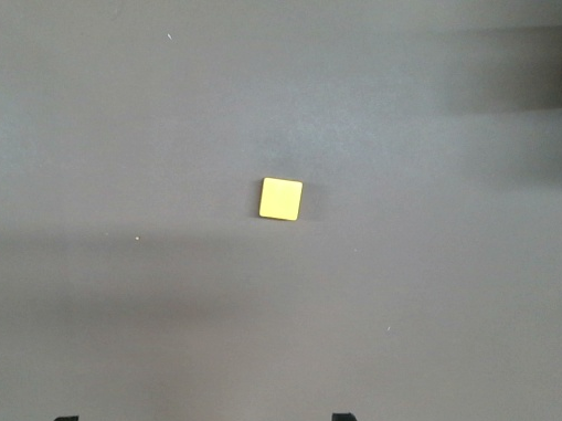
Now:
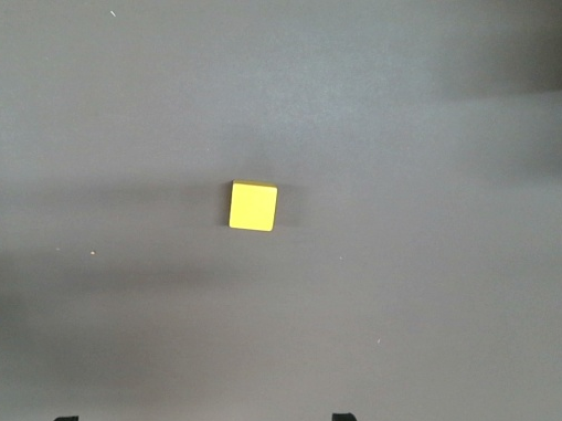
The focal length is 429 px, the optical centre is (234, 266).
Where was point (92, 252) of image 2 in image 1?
[136, 238]
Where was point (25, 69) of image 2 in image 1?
[93, 79]
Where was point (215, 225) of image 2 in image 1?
[247, 215]
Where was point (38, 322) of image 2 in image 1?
[83, 299]
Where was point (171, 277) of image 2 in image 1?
[204, 263]
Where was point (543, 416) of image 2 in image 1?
[544, 408]
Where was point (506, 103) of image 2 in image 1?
[501, 118]
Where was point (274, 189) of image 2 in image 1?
[299, 184]
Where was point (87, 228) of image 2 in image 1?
[134, 216]
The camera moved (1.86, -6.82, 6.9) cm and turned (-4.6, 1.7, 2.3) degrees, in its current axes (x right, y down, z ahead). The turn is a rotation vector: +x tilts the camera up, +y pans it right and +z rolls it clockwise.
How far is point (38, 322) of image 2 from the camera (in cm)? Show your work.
Match in image 1: (83, 299)
Lens distortion: small
Corrected for the turn = (83, 299) rotated by (4.6, -1.7, -2.3) degrees = (70, 271)
Shift in y = 271 − 322 = -51 px
Pixels from centre = 271 − 266 = 5 px
Depth = (focal length × move down − pixels from centre × move ahead) ÷ shift = (429 × (-6.82) − 5 × 6.9) ÷ (-51) = (-2925.78 − 34.5) ÷ (-51) = -2960.28 ÷ (-51) = 58.0 cm
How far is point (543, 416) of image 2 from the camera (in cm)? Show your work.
Match in image 1: (544, 408)
Lens distortion: small
Corrected for the turn = (544, 408) rotated by (4.6, -1.7, -2.3) degrees = (523, 357)
Shift in y = 357 − 416 = -59 px
Pixels from centre = 357 − 266 = 91 px
Depth = (focal length × move down − pixels from centre × move ahead) ÷ shift = (429 × (-6.82) − 91 × 6.9) ÷ (-59) = (-2925.78 − 627.9) ÷ (-59) = -3553.68 ÷ (-59) = 60.2 cm
